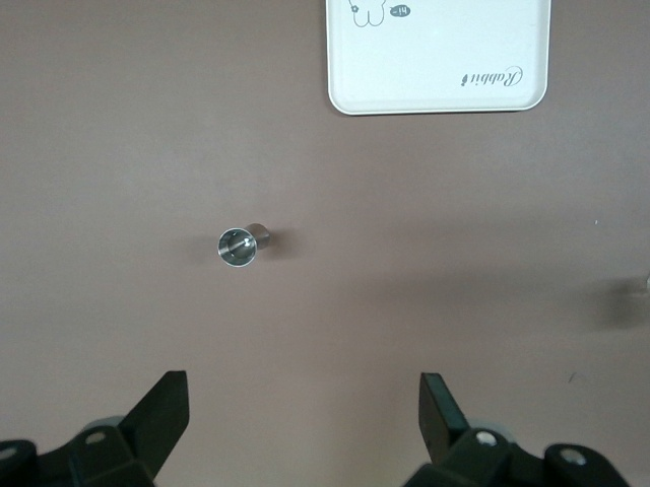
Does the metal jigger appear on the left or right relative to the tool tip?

left

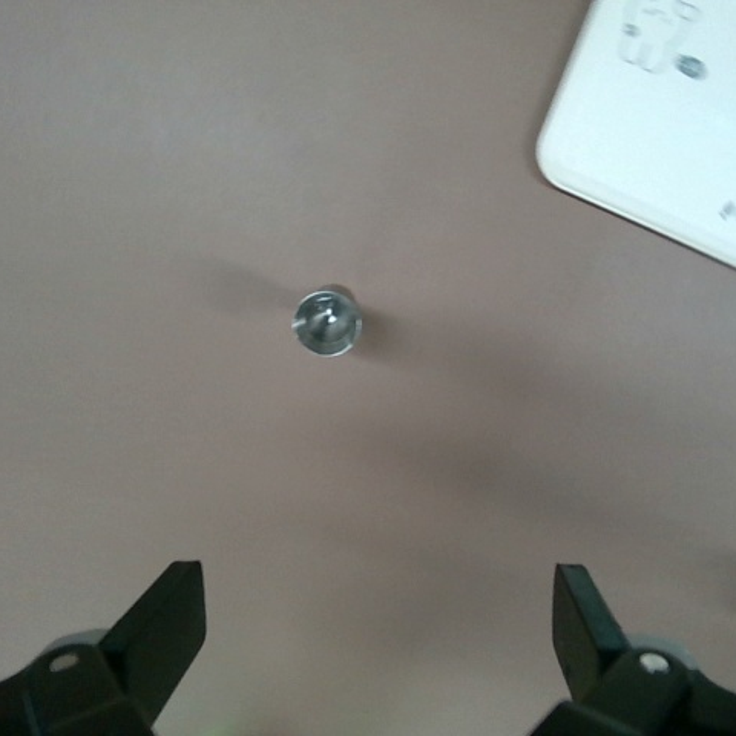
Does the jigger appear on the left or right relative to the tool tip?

left

